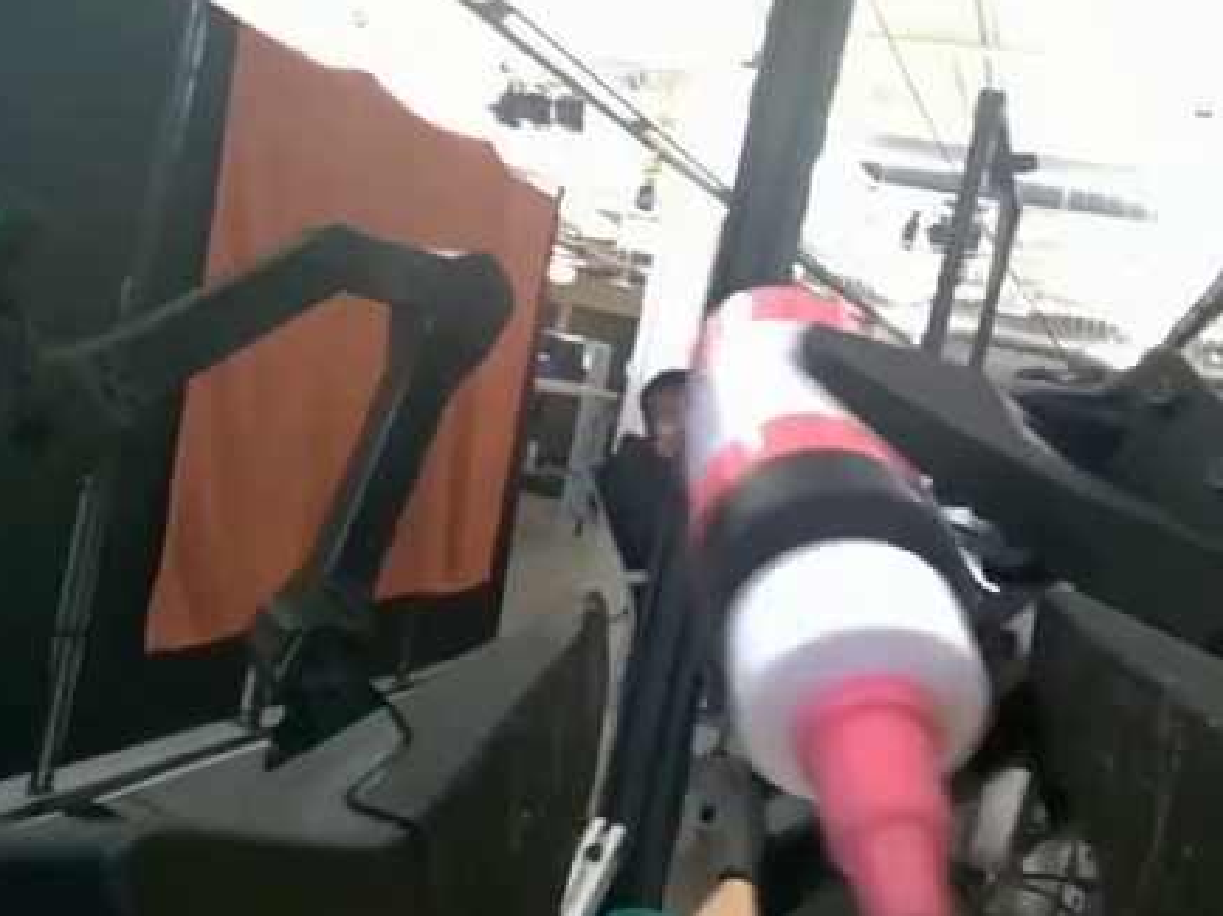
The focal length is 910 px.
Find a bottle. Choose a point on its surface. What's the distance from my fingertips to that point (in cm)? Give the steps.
Where the fingertips would meet: pixel (835, 638), depth ≈ 10.9 cm
Bottle: pixel (829, 565), depth ≈ 10.0 cm
Ahead = object depth − fingertip depth = 10.0 − 10.9 = -0.9 cm
Right of the fingertips ≈ -0.1 cm
Down from the fingertips ≈ -1.0 cm
Straight-line distance = √(ahead² + right² + down²) = √((-0.9)² + (-0.1)² + (-1.0)²) = 1.3 cm
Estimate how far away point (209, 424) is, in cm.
210.4
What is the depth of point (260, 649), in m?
0.587
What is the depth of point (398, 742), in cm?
6.8
